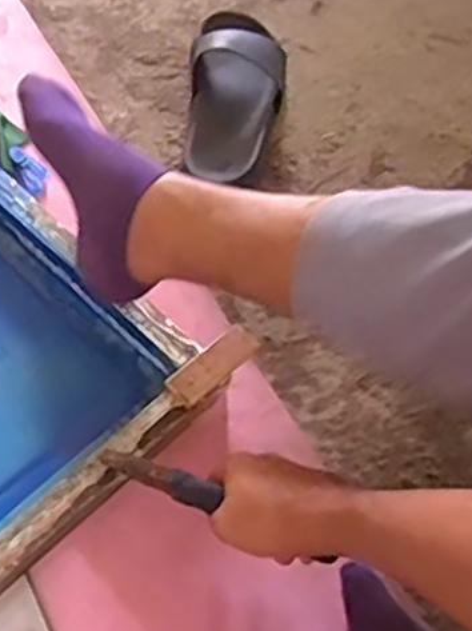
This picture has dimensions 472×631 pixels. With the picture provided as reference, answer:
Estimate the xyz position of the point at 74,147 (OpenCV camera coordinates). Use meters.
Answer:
(-0.148, -0.153, 0.754)

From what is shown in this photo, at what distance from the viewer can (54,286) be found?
32.85 inches

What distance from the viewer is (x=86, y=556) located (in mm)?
707

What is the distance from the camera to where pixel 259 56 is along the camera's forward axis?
975 millimetres

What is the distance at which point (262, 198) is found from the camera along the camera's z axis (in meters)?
0.69

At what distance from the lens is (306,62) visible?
102.3 cm

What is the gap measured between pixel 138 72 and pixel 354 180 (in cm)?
29.0

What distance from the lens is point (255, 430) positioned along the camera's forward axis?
0.77 meters

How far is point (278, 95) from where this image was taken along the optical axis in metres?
0.97

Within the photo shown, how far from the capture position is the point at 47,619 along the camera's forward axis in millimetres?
676

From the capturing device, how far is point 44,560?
2.286 ft

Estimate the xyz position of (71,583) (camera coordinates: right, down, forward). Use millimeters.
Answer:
(-136, 220, 694)

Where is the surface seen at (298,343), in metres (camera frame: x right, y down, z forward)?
(0.058, 0.027, 0.850)

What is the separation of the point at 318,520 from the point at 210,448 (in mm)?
182

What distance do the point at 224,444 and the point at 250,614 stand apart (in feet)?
0.46

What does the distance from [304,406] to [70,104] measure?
357 mm

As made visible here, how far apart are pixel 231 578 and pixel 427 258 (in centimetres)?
30.5

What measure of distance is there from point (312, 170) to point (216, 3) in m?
0.29
